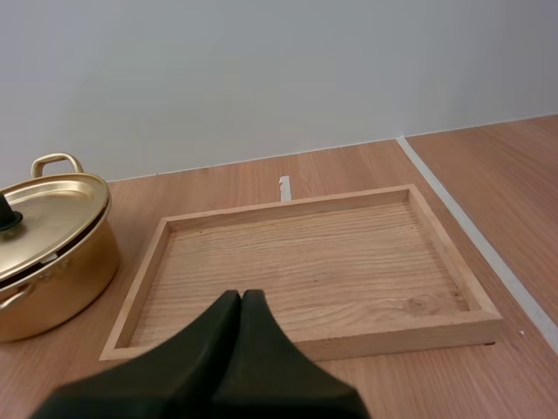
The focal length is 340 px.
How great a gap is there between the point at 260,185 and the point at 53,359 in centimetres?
26.9

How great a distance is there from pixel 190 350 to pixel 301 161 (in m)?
0.405

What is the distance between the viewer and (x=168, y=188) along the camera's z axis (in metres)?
0.458

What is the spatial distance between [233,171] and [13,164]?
316mm

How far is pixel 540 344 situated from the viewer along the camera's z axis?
21.2cm

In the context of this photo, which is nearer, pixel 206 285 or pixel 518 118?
pixel 206 285

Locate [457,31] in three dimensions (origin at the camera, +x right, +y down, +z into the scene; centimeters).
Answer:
(20.4, -21.0, 38.8)

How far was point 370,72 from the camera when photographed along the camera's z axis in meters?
0.416

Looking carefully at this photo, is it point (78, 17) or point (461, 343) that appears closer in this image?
point (461, 343)

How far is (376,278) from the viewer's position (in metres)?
0.265

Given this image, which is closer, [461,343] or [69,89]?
[461,343]

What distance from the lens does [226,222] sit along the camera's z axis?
0.349 metres

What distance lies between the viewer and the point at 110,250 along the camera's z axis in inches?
12.53

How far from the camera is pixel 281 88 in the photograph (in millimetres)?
424

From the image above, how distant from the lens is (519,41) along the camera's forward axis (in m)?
0.397

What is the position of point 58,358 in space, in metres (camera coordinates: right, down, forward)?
(-0.173, 0.113, 0.259)

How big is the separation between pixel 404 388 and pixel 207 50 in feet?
1.266
